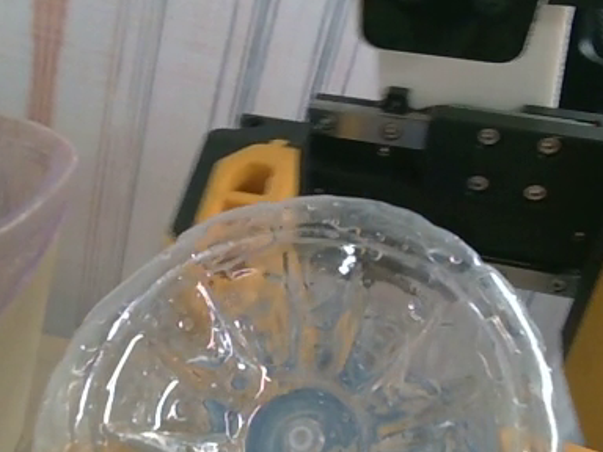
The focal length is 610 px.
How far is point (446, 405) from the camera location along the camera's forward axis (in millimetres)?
64

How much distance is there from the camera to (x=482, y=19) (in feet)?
0.463

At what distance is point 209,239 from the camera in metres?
0.075

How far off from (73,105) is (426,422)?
71.4 cm

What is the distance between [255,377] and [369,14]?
106 mm

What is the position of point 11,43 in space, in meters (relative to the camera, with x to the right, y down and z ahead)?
(-0.320, -0.202, 0.675)

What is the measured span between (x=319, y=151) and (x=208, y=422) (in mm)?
136

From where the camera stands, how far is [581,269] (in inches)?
7.37

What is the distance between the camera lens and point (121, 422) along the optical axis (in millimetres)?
64

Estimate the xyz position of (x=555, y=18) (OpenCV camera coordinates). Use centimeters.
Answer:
(6.2, -5.0, 14.8)

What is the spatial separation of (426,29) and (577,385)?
100 millimetres

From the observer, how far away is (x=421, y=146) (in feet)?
0.599

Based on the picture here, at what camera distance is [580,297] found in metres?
0.175

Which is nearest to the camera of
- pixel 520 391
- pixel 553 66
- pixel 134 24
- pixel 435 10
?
pixel 520 391

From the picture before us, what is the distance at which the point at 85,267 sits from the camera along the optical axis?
789 mm

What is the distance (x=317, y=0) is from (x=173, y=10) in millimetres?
156

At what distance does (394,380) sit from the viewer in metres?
0.067

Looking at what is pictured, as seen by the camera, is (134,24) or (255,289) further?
(134,24)

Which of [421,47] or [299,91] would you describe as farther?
[299,91]

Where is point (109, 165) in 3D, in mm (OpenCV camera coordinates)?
(-230, -72, 732)

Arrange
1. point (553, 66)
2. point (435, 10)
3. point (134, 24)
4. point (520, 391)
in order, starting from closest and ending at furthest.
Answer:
point (520, 391), point (435, 10), point (553, 66), point (134, 24)

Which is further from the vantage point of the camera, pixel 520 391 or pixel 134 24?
pixel 134 24

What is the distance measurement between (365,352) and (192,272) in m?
0.022
